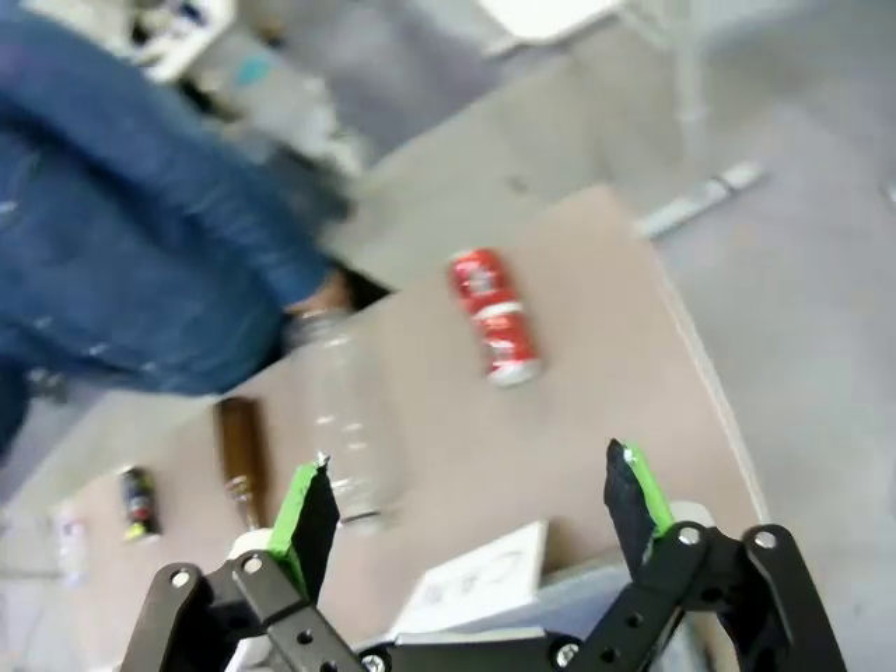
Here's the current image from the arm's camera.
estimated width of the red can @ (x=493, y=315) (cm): 4
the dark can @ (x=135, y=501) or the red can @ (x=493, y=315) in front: red can
